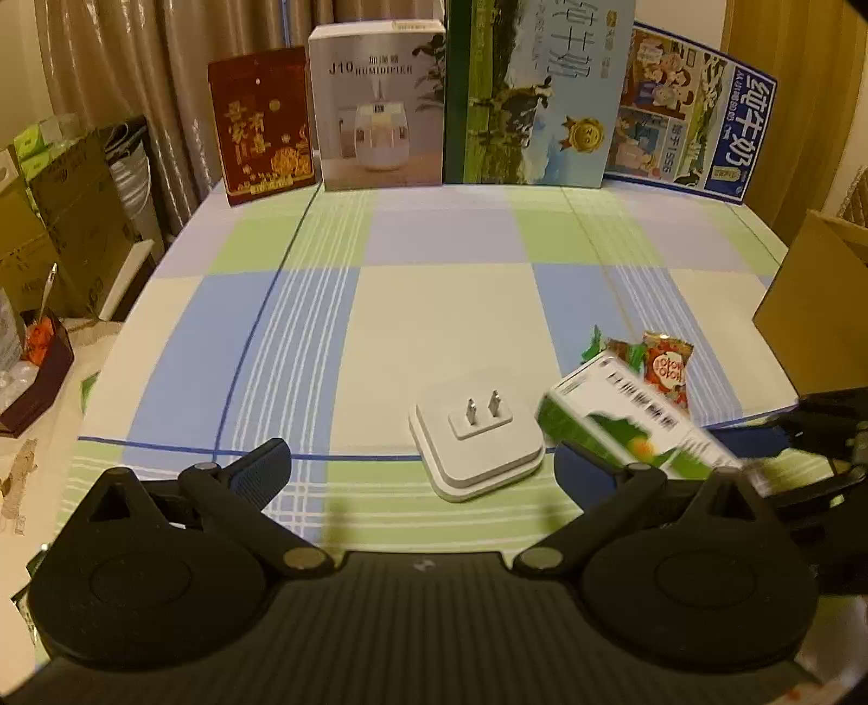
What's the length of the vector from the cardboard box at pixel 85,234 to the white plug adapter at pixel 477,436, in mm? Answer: 1036 mm
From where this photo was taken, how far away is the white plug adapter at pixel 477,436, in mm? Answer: 205 mm
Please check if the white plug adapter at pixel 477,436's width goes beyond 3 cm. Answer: Yes
